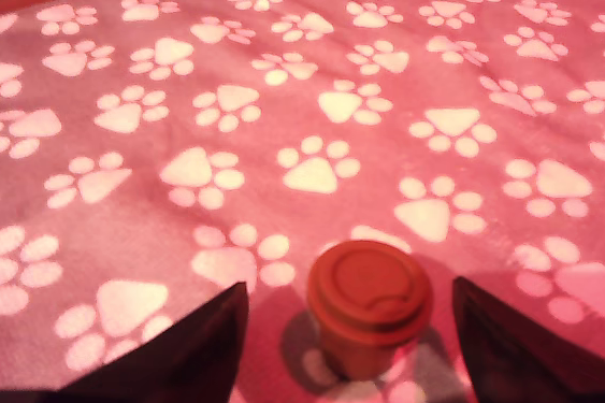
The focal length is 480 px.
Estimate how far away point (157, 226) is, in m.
0.165
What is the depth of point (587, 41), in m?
0.262
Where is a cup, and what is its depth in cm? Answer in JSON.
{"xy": [370, 296], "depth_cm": 11.3}
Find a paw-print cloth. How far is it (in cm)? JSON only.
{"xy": [446, 94], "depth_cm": 22.5}
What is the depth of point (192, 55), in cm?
24.4
